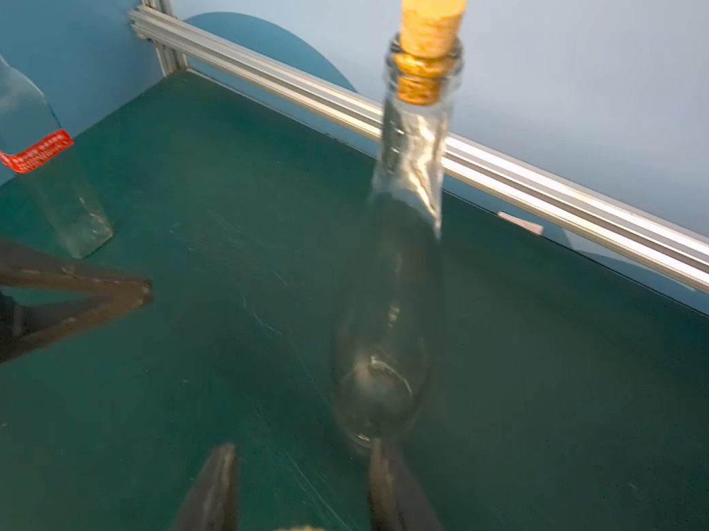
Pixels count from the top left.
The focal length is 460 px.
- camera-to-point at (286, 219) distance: 550 millimetres
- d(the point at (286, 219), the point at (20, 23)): 419 millimetres
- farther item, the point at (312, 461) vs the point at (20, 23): the point at (20, 23)
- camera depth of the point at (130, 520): 364 millimetres
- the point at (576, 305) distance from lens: 519 millimetres
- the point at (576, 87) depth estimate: 447 millimetres
